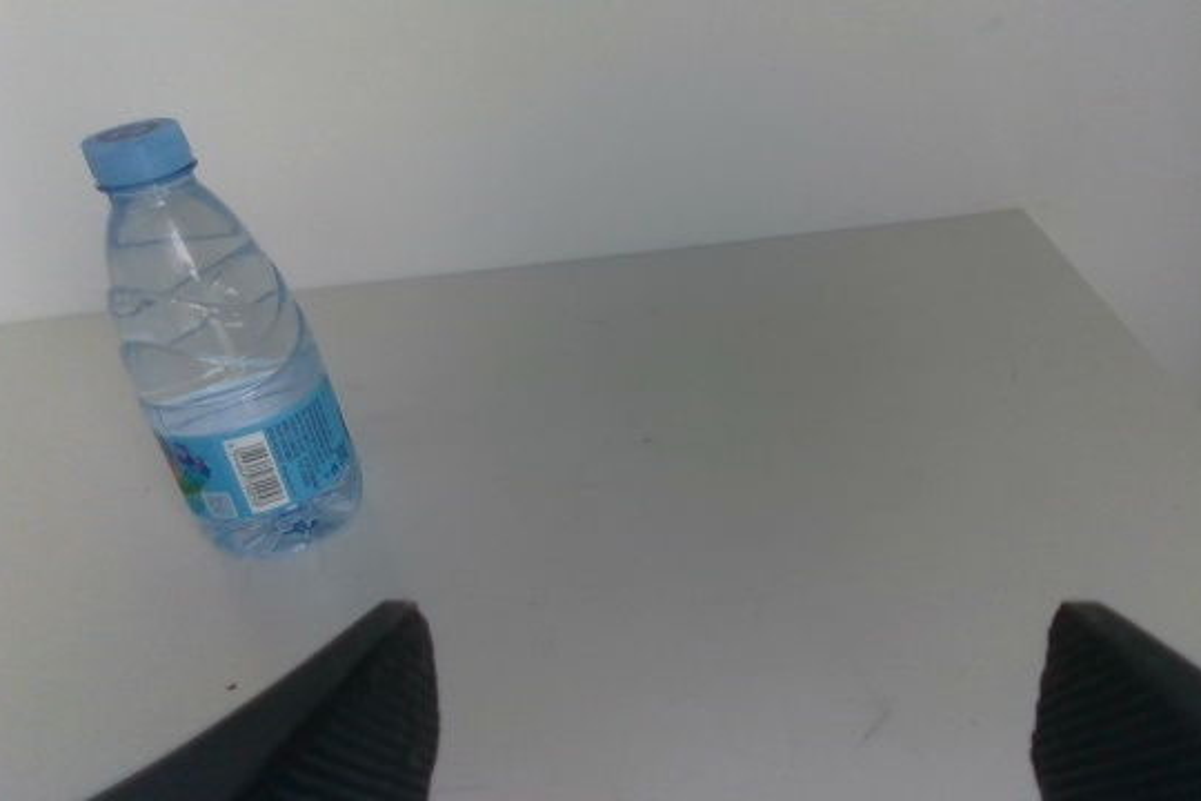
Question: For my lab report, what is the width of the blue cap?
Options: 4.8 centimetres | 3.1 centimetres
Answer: 3.1 centimetres

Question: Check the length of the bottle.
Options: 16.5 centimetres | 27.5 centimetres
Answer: 16.5 centimetres

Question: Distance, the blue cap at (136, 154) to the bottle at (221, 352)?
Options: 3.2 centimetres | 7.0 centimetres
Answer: 7.0 centimetres

